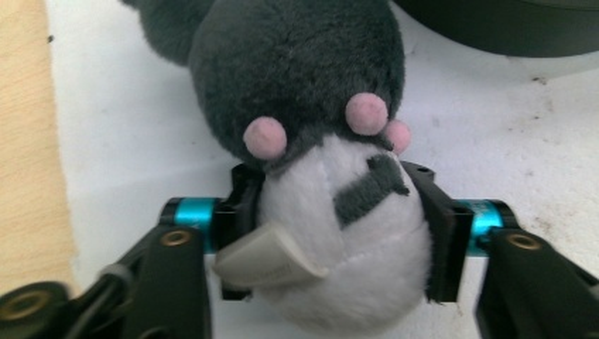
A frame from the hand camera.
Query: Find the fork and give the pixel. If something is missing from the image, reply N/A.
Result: N/A
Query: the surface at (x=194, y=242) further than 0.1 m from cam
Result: No
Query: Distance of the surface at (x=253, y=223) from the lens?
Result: 0.074 m
